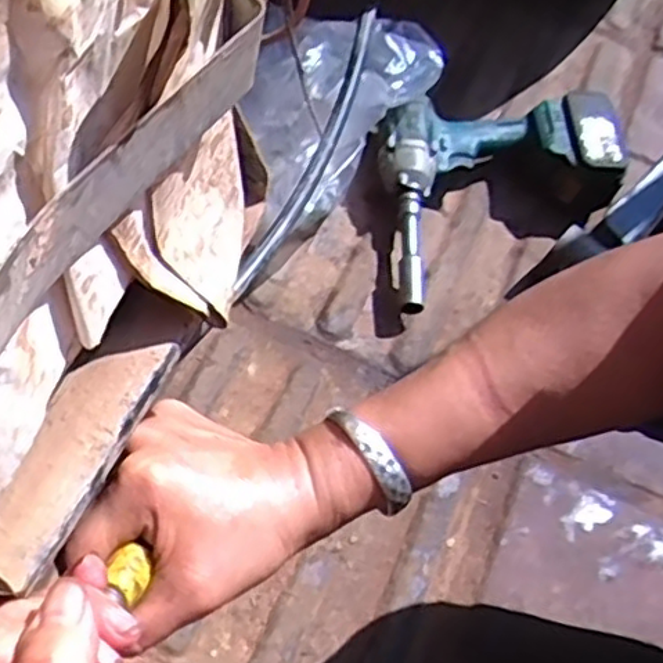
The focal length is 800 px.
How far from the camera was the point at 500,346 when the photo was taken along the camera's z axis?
33.7 centimetres

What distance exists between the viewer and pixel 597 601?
2.142ft

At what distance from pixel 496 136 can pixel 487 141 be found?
1.2 cm

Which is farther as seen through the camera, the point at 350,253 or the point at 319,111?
the point at 350,253

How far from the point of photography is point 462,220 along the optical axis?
0.84 metres

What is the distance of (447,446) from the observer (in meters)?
0.33

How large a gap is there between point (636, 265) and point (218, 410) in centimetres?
42.7

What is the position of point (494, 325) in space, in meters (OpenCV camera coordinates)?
(0.069, -0.002, 0.342)

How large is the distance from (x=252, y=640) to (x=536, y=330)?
1.230 feet

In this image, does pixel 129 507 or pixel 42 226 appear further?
pixel 129 507

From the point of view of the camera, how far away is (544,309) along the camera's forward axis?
13.26 inches

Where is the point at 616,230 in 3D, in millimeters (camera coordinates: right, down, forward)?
(277, -98, 795)

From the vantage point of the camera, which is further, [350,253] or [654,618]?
[350,253]

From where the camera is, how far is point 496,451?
1.125 ft

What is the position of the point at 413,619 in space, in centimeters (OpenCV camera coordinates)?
(6.4, 22.6, 62.3)

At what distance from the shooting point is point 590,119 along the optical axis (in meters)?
0.85

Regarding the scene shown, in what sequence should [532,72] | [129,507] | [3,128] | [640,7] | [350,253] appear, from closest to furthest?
[3,128]
[129,507]
[350,253]
[640,7]
[532,72]

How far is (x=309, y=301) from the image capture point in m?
0.77

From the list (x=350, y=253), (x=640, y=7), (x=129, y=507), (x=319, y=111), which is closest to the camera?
(x=129, y=507)

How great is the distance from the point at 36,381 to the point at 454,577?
0.49 meters

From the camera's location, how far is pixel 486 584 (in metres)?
0.65

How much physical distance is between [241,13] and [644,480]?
601 mm

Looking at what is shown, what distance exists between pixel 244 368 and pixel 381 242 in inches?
8.63
